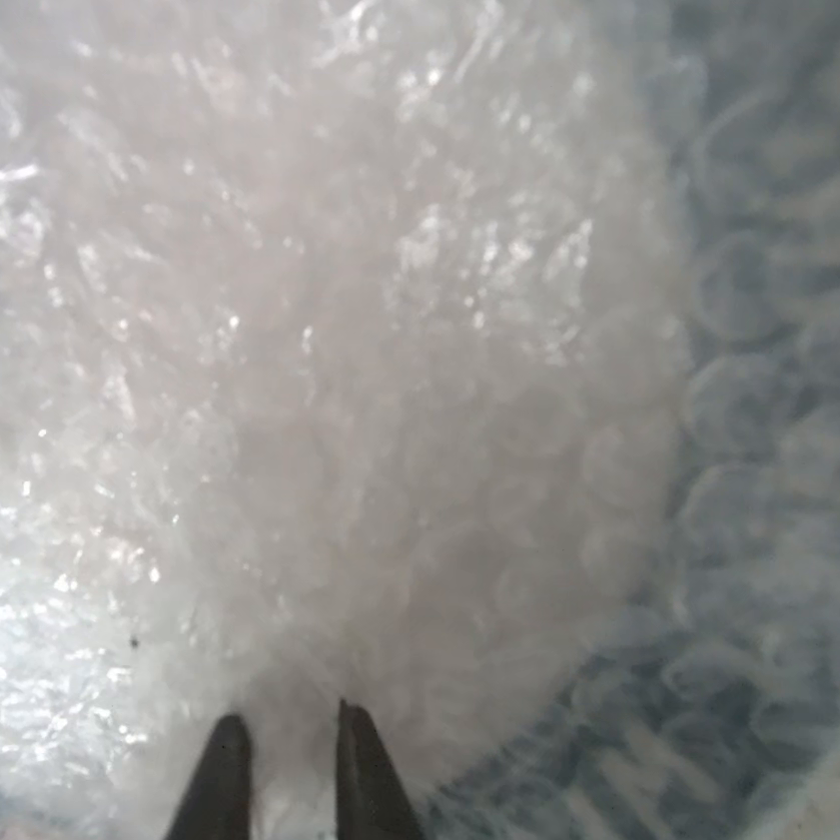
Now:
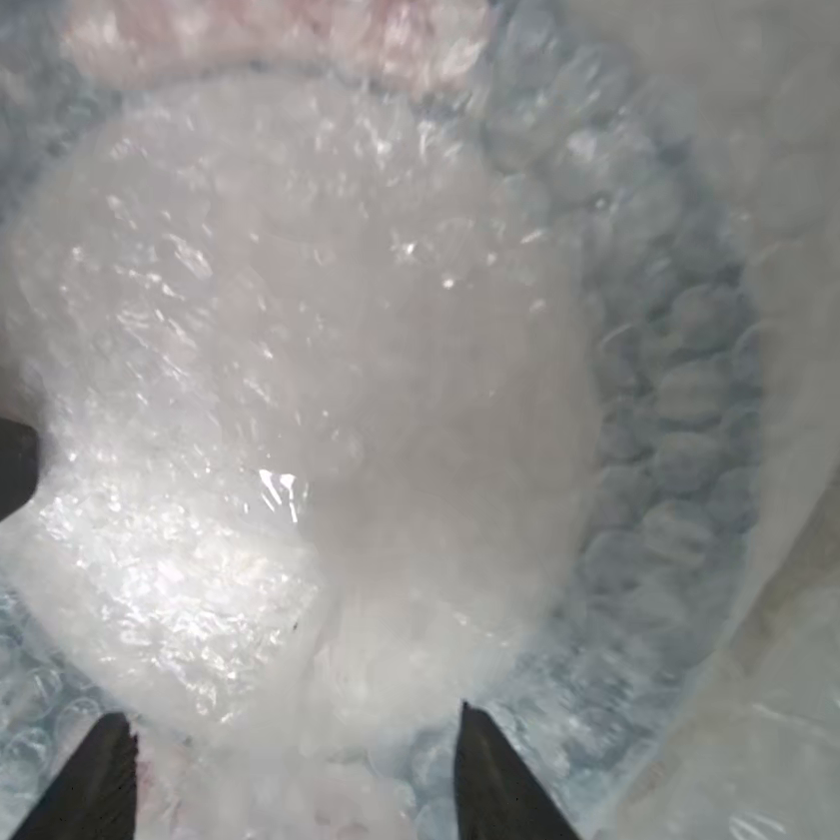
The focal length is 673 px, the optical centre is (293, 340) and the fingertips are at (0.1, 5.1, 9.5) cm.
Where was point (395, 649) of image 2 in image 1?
[383, 676]
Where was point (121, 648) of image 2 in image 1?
[4, 736]
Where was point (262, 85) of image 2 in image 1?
out of view
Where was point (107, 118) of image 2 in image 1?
out of view
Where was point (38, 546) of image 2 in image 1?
out of view
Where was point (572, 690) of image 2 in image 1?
[671, 712]
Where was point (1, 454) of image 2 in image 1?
out of view
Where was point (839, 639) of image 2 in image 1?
out of view
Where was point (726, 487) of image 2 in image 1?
out of view
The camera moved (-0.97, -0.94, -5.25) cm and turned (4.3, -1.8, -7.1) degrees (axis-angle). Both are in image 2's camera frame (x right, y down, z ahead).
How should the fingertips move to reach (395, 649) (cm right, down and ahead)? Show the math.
In image 1: (383, 676)
Lens distortion: small
Without the rotation = (383, 676) rotated by (-4.3, 1.8, 7.1) degrees = (361, 754)
Parallax in y = 754 − 649 = 105 px
Pixels from centre = 754 − 340 = 414 px
Depth = (focal length × move down − pixels from centre × move ahead) ÷ parallax = (673 × (-0.94) − 414 × (-5.25)) ÷ 105 = (-632.62 − (-2173.5)) ÷ 105 = 1540.88 ÷ 105 = 14.7 cm
Right of the camera ≈ 2.2 cm
Down from the camera ≈ 6.3 cm
From the fingertips = (right, down, depth) − fingertips = (2.2, 6.3, 14.7) − (0.1, 5.1, 9.5) = (2.1, 1.2, 5.2) cm
If I closed now, would that point be between the fingertips? no
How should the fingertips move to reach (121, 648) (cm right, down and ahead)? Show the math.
In image 1: (4, 736)
Lens distortion: small
Without the rotation = (4, 736) rotated by (-4.3, 1.8, 7.1) degrees = (-35, 761)
Parallax in x = -35 − 121 = -156 px
Pixels from centre = -35 − 293 = -328 px
Depth = (focal length × move right − pixels from centre × move ahead) ÷ parallax = (673 × (-0.97) − (-328) × (-5.25)) ÷ (-156) = (-652.81 − 1722) ÷ (-156) = -2374.81 ÷ (-156) = 15.2 cm
Right of the camera ≈ -3.9 cm
Down from the camera ≈ 6.5 cm
From the fingertips = (right, down, depth) − fingertips = (-3.9, 6.5, 15.2) − (0.1, 5.1, 9.5) = (-4.0, 1.4, 5.7) cm
If I closed now, would that point be between the fingertips? no
